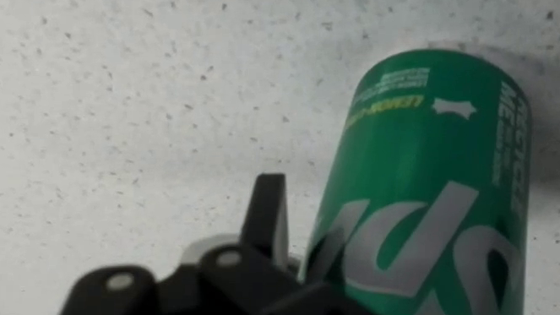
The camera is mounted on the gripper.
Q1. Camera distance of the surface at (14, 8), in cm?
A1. around 22.7 cm

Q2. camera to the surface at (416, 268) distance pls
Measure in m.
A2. around 0.136 m

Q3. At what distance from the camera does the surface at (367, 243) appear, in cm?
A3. around 14.4 cm

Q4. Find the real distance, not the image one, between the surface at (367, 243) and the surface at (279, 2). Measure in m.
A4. around 0.083 m

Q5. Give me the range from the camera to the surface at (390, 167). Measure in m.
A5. around 0.154 m

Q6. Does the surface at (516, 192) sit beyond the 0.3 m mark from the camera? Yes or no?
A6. no

